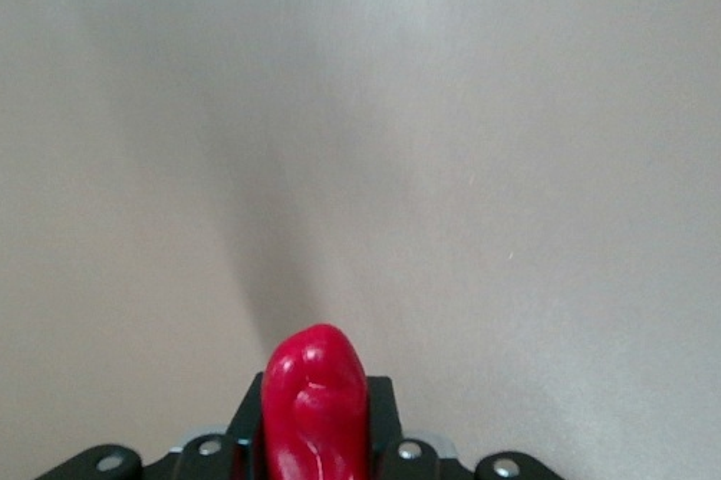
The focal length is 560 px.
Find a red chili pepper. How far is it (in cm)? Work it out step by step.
Position in the image: (313, 395)
Endpoints: (265, 438), (366, 450)
Apparent size = sqrt((366 - 265)^2 + (450 - 438)^2) = 102 px
True size: about 2.4 cm
Distance from the camera = focal length * true size / apparent size = 560 * 2.4 / 102 = 13.2 cm
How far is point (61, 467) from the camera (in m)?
0.11
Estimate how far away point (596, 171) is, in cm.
27.5
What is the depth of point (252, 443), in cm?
12.5
